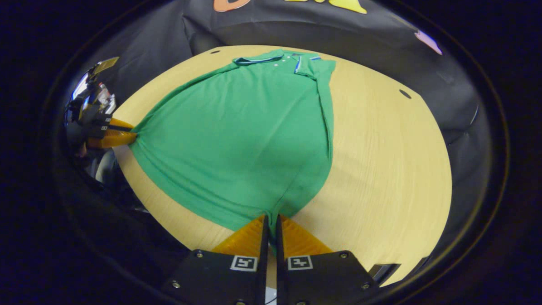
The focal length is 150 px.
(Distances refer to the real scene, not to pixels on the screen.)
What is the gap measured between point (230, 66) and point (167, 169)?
331 mm

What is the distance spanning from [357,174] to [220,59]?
1.911 ft

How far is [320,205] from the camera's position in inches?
5.55

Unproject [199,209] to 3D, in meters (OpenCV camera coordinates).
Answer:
(-0.084, 0.074, 0.141)

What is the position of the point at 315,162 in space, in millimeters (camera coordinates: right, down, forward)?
(54, 13, 169)

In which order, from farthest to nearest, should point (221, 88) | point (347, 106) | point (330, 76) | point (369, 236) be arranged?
1. point (330, 76)
2. point (221, 88)
3. point (347, 106)
4. point (369, 236)

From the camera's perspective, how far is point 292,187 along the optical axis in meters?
0.153

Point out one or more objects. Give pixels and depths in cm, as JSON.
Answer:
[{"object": "collar", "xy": [269, 59], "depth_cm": 34.6}]

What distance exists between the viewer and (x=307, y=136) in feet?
0.625

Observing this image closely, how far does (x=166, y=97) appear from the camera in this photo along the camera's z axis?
26.1 centimetres

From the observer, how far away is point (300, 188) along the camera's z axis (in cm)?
15.3

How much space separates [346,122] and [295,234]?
0.659 ft

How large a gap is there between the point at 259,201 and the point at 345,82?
0.358 meters

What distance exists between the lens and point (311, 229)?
127mm

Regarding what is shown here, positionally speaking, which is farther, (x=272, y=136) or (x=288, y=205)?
(x=272, y=136)

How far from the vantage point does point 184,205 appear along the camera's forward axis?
5.66 inches

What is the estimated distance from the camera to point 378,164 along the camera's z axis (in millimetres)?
164

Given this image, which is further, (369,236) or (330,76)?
(330,76)
